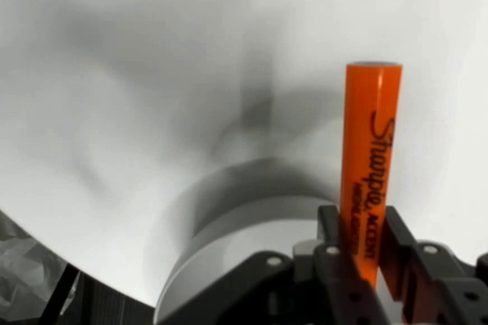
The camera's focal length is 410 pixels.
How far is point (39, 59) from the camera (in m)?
0.231
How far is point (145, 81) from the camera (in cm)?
24.5
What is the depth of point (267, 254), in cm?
12.2
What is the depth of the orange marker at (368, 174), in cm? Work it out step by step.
Real size ≈ 1.6 cm
Endpoints: (341, 171), (388, 177)
Size in pixels = sqrt((388 - 341)^2 + (177 - 171)^2) = 47 px
Depth = focal length * real size / size in pixels = 410 * 1.6 / 47 = 14.0 cm
